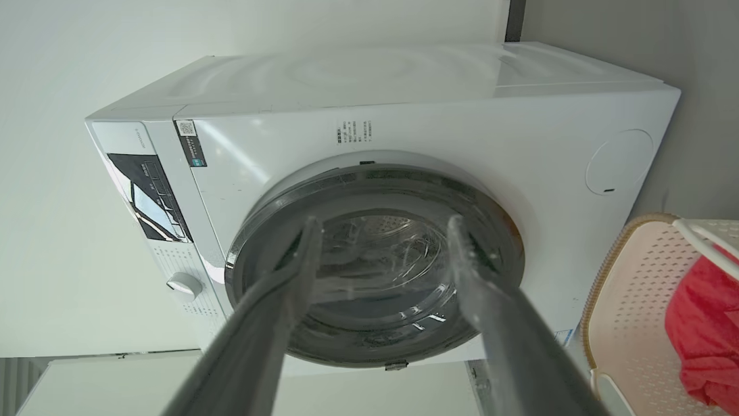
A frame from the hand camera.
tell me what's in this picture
a white front-loading washing machine appears turned sideways, with a pale basket holding something red next to it and two blurry gripper fingers in front.
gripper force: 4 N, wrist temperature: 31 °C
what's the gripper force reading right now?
4 N
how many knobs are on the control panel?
there's one knob on the panel.
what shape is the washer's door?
it's round
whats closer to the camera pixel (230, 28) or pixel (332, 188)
pixel (332, 188)
